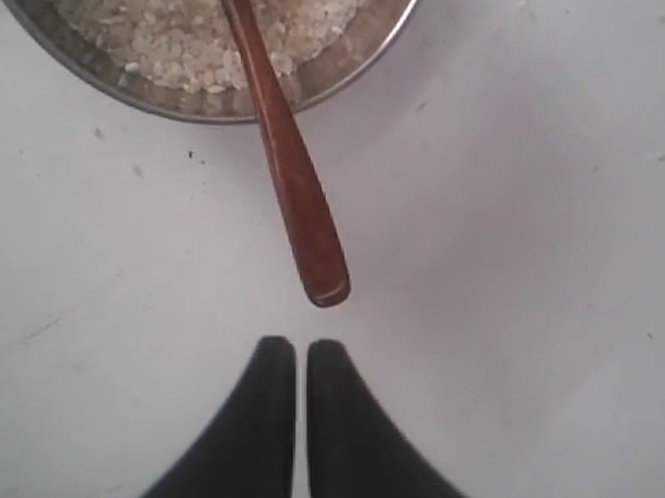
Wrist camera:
I'm trying to figure out how much farther back the surface at x=530, y=194 is than the surface at x=344, y=33. Any idea, in meters? -> 0.102 m
Tell me how far it is between the surface at x=318, y=334 and the surface at x=386, y=349. (Unit: meters) -> 0.037 m
depth from camera for the surface at x=318, y=334
(Unit: meters) -> 0.317 m
Which one is more in the foreground, the surface at x=22, y=216 or the surface at x=386, y=349? -> the surface at x=22, y=216
Estimate, in the real 3D scene, the distance from the surface at x=344, y=33 to the surface at x=419, y=408. (Unit: meters) -> 0.194 m
At what distance from the camera does the surface at x=419, y=408 appear, in meters? -> 0.344 m
